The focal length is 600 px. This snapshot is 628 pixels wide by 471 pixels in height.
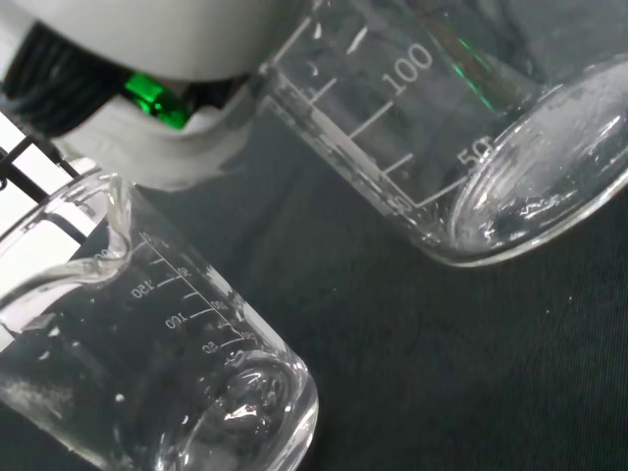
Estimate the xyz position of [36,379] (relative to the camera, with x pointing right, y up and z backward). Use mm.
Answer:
(-69, -35, -148)

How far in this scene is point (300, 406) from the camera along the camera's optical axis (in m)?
0.19

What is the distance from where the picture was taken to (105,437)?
16.1cm

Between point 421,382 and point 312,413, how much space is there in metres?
0.04

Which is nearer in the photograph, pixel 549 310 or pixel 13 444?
pixel 549 310

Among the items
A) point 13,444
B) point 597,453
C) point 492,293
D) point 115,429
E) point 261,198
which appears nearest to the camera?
point 597,453

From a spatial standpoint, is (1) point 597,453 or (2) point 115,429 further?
(2) point 115,429

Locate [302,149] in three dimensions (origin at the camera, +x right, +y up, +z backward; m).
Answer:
(-0.009, 0.056, -0.383)

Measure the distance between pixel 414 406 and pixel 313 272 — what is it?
9.9cm

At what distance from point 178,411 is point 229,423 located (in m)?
0.02

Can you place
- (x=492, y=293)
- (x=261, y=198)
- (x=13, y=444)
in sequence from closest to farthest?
(x=492, y=293) → (x=13, y=444) → (x=261, y=198)

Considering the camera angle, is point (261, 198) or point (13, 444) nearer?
point (13, 444)

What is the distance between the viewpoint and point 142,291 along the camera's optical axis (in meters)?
0.16

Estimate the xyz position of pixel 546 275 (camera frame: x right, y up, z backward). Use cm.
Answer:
(7.1, -1.2, -18.6)

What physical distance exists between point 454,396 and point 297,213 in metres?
0.17

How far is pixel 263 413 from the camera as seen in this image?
0.19 metres

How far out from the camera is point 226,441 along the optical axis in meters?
0.18

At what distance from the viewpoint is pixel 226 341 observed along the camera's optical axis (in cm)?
17.8

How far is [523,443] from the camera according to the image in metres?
0.15

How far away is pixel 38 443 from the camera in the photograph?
29.2 centimetres

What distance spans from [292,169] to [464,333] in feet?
0.67

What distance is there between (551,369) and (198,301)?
97 millimetres

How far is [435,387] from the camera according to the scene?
178 millimetres
